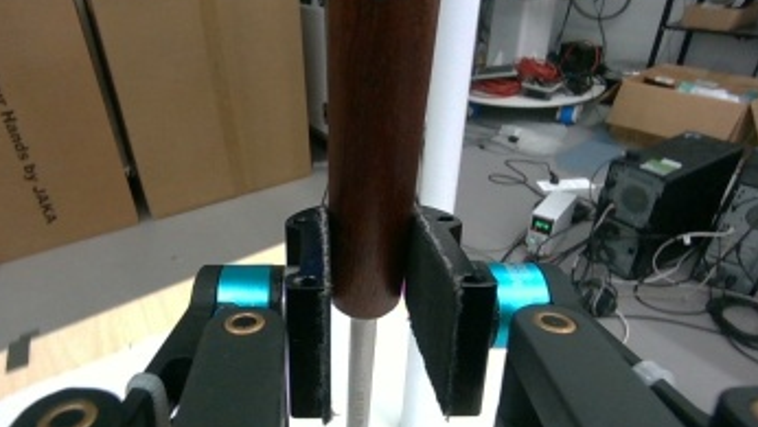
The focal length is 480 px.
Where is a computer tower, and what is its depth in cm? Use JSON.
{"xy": [667, 185], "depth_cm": 129.3}
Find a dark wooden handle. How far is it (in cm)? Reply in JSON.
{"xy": [382, 12], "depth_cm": 7.4}
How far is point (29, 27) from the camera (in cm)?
146.2
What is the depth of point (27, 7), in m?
1.437
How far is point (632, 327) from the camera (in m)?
1.316
